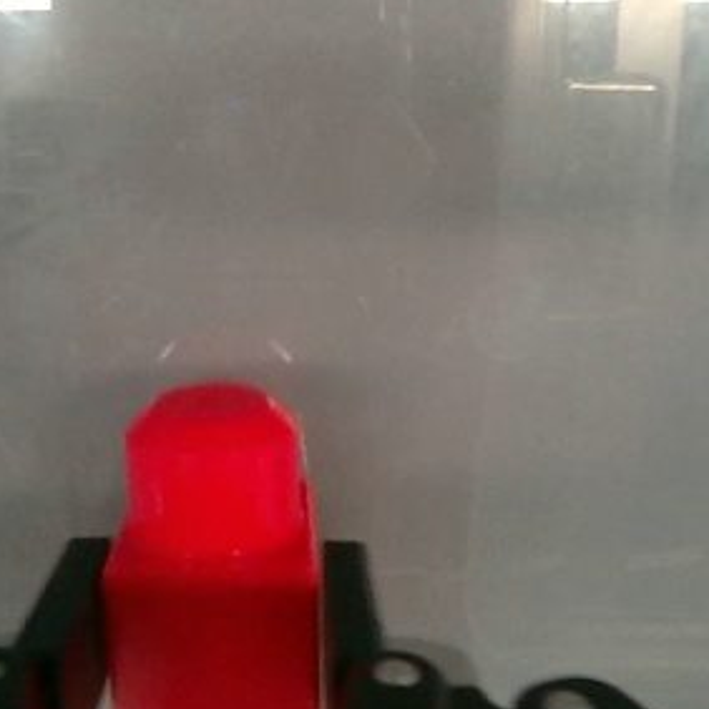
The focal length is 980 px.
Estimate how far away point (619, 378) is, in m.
0.169
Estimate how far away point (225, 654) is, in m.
0.142
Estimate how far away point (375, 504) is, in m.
0.174
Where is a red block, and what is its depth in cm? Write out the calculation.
Location: (212, 622)
Edge pixels: (101, 589), (320, 586)
Size in the image = √((320 - 101)² + (589 - 586)²) = 219 px
True size ≈ 3.2 cm
Distance from the camera = focal length × true size / size in the image = 980 × 3.2 / 219 = 14.3 cm
